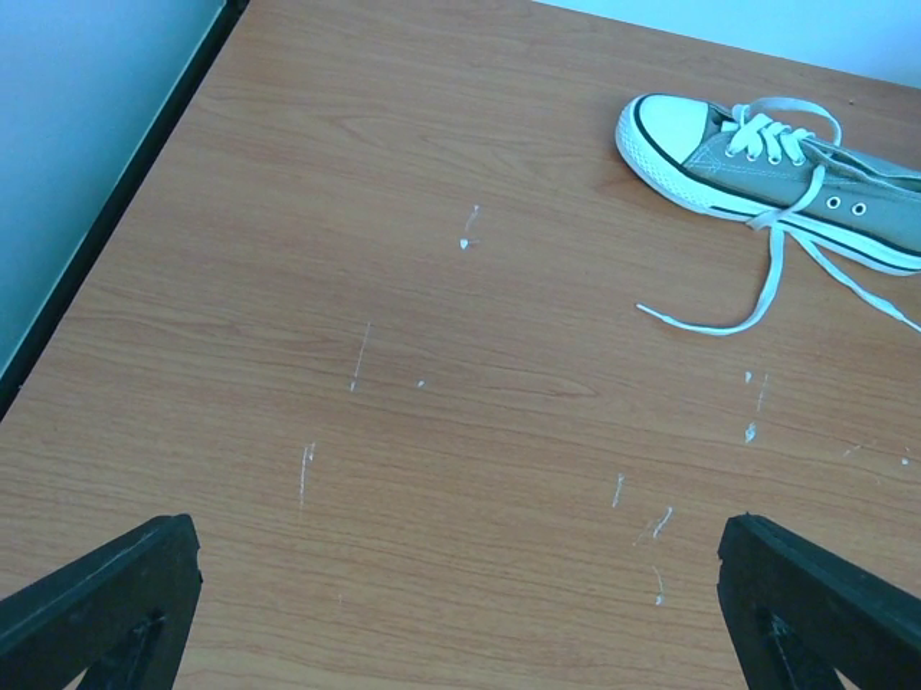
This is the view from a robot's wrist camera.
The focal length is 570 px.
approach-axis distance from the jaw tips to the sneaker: 33.4 cm
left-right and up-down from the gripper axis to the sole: Right: 14.3 cm and up: 1.7 cm
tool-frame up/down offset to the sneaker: Up: 2.4 cm
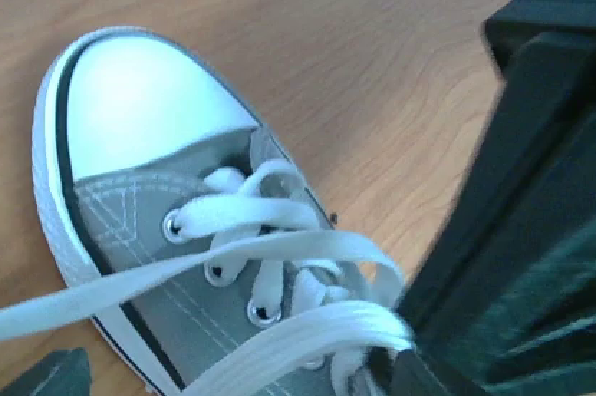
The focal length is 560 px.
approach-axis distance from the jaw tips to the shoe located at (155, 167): 7.6 cm
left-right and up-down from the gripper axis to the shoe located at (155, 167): Left: 2.5 cm and up: 0.8 cm
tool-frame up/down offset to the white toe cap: Up: 2.2 cm
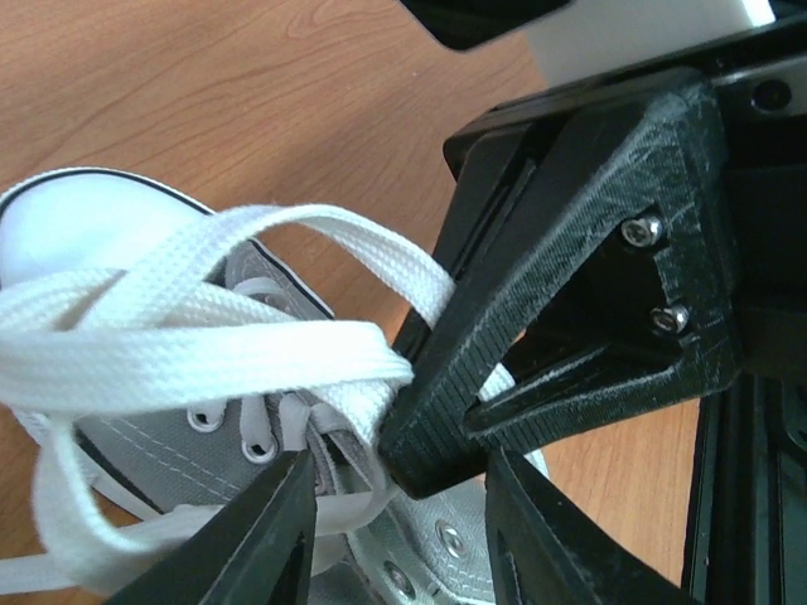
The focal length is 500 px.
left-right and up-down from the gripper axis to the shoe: Left: 3.0 cm and up: 3.8 cm
